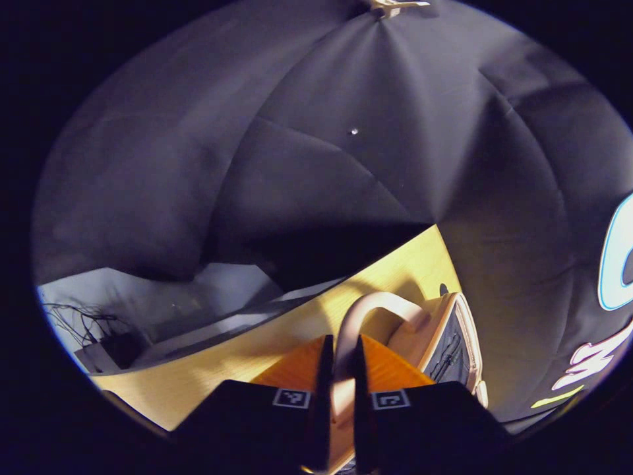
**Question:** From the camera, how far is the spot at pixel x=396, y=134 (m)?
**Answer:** It's roughly 0.272 metres from the lens.

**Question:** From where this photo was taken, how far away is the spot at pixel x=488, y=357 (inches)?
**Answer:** Roughly 13.2 inches from the viewpoint.

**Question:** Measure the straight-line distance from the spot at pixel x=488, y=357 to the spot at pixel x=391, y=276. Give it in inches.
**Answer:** Somewhere around 18.9 inches.

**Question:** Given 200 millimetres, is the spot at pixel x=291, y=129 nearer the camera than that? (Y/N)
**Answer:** N

